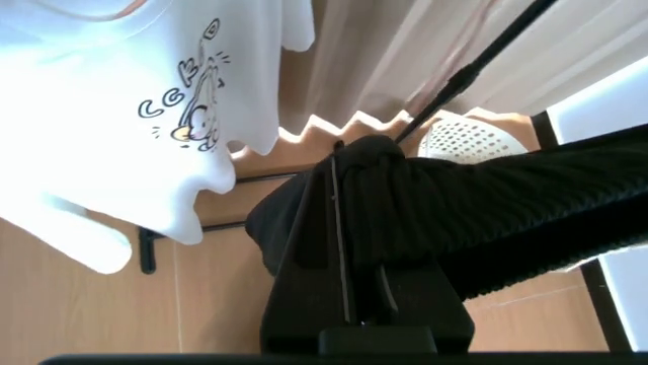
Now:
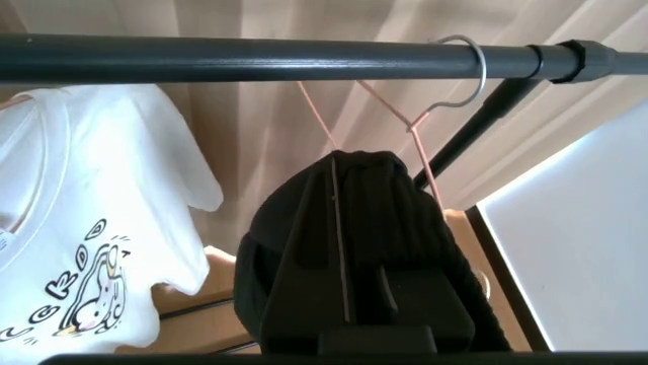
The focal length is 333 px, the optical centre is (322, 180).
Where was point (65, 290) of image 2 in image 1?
[189, 79]
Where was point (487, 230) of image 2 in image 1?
[555, 141]
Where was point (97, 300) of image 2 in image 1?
[206, 109]
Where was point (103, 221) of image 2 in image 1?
[217, 22]
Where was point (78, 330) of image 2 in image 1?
[189, 135]
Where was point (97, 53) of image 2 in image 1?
out of view
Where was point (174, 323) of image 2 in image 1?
[239, 190]
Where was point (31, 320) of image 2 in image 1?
[164, 101]
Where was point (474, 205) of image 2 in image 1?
[544, 110]
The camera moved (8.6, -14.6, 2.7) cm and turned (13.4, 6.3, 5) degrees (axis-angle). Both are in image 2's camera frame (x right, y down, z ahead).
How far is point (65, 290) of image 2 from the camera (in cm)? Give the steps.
Same point in image 1: (189, 79)
Lens distortion: small
With the camera's turn undone = (189, 79) rotated by (-13.4, -6.3, -5) degrees = (145, 170)
Disparity in y = 170 − 290 = -120 px
Pixels from centre = 170 − 180 = -10 px
Depth = (focal length × move down − pixels from centre × move ahead) ÷ disparity = (333 × (-14.6) − (-10) × 2.7) ÷ (-120) = (-4861.8 − (-27)) ÷ (-120) = -4834.8 ÷ (-120) = 40.3 cm
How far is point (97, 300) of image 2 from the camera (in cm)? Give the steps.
Same point in image 1: (206, 109)
Lens distortion: small
With the camera's turn undone = (206, 109) rotated by (-13.4, -6.3, -5) degrees = (163, 199)
Disparity in y = 199 − 300 = -101 px
Pixels from centre = 199 − 180 = 19 px
Depth = (focal length × move down − pixels from centre × move ahead) ÷ disparity = (333 × (-14.6) − 19 × 2.7) ÷ (-101) = (-4861.8 − 51.3) ÷ (-101) = -4913.1 ÷ (-101) = 48.6 cm
